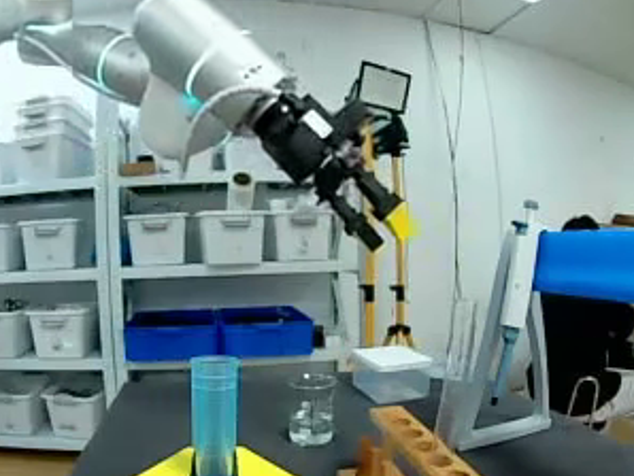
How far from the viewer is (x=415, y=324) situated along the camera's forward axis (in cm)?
272.7

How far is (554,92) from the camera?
3.211 m

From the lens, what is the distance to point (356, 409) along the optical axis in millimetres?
678

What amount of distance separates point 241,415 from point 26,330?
1710 mm

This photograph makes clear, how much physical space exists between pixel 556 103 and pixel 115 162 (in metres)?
3.287

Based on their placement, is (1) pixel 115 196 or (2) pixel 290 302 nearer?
(1) pixel 115 196

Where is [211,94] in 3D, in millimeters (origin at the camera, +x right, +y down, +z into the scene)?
(-102, -150, 437)

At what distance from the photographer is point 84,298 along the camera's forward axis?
2.228m

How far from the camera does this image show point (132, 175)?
1.865 meters

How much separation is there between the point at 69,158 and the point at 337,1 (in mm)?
1947

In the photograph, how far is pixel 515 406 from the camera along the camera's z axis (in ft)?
2.107

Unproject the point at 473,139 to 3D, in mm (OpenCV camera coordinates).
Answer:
(1101, -691, 2940)

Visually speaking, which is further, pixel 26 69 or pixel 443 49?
pixel 443 49

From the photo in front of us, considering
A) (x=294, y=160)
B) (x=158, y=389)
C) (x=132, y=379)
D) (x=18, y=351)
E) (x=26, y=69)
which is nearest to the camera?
(x=294, y=160)

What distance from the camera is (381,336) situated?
263.5 centimetres

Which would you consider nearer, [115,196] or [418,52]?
[115,196]

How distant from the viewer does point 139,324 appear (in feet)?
6.842

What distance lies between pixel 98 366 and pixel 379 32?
263.5 cm

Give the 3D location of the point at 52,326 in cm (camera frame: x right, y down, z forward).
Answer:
(-117.1, 38.1, 172.2)

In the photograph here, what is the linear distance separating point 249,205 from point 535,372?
1.507 m

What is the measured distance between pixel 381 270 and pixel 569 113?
2244mm

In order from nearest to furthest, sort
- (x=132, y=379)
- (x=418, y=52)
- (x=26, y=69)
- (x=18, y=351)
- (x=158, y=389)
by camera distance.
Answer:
(x=158, y=389)
(x=18, y=351)
(x=132, y=379)
(x=26, y=69)
(x=418, y=52)

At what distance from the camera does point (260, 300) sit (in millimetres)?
2537
